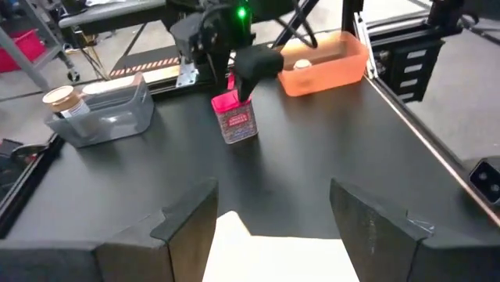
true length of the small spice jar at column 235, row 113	9.2 cm.
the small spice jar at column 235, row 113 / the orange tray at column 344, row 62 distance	25.6 cm.
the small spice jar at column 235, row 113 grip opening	6.3 cm.
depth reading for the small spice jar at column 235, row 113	44.3 cm.
